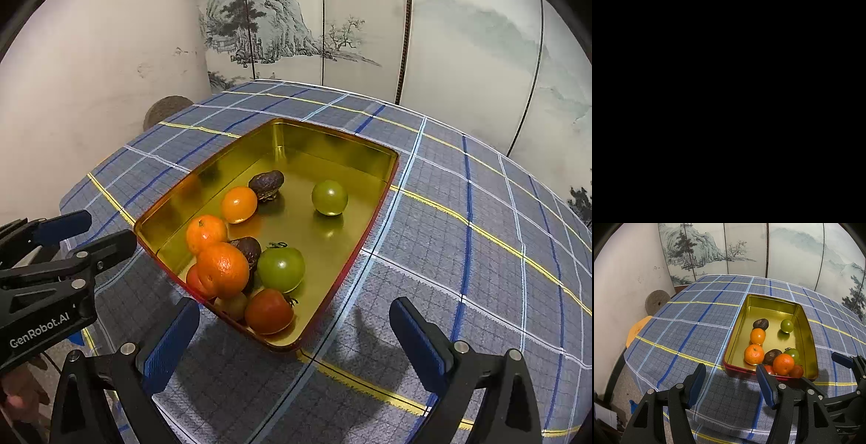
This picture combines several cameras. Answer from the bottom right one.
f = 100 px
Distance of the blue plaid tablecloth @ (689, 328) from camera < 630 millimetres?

yes

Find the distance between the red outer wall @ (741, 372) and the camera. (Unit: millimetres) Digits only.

155

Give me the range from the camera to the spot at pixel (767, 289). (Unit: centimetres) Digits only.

42.1

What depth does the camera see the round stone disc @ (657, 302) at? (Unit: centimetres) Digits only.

119.8

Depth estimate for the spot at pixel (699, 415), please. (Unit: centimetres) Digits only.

14.3

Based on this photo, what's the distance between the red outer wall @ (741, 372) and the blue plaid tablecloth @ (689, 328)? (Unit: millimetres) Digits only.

205

